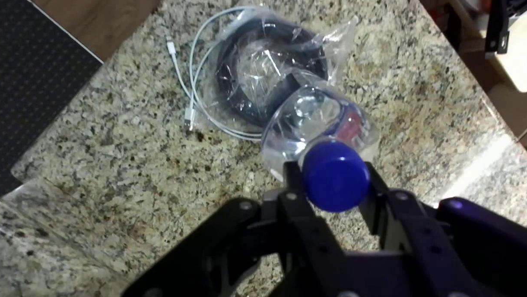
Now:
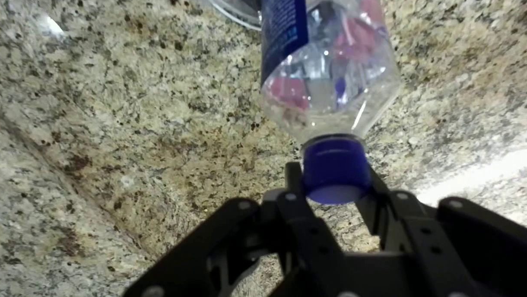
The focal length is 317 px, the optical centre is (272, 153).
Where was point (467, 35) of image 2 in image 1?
[393, 109]
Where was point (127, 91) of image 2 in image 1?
[171, 212]
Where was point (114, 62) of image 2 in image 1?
[160, 193]
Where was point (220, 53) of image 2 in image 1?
[238, 164]
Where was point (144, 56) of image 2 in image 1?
[183, 182]
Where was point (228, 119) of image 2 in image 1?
hidden
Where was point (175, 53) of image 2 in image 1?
[206, 173]
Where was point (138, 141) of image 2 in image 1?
hidden
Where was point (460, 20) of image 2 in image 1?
[385, 102]
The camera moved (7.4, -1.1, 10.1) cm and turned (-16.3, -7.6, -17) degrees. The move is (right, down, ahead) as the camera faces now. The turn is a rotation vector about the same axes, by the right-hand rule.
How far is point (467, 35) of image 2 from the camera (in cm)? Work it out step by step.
In image 1: (393, 109)
Lens distortion: small
Corrected for the turn = (393, 109) rotated by (16.3, 7.6, 17) degrees = (478, 57)
Disparity in y = 57 - 35 = 22 px
Pixels from centre = 57 - 153 = -96 px
Depth = (focal length * move down - pixels from centre * move ahead) / disparity = (317 * (-1.1) - (-96) * 10.1) / 22 = (-348.7 - (-969.6)) / 22 = 620.9 / 22 = 28.2 cm
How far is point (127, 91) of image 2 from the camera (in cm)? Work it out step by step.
In image 1: (171, 212)
Lens distortion: small
Corrected for the turn = (171, 212) rotated by (16.3, 7.6, 17) degrees = (216, 97)
Disparity in x = 216 - 127 = 89 px
Pixels from centre = 216 - 272 = -56 px
Depth = (focal length * move right - pixels from centre * move ahead) / disparity = (317 * 7.4 - (-56) * 10.1) / 89 = (2345.8 - (-565.6)) / 89 = 2911.4 / 89 = 32.7 cm
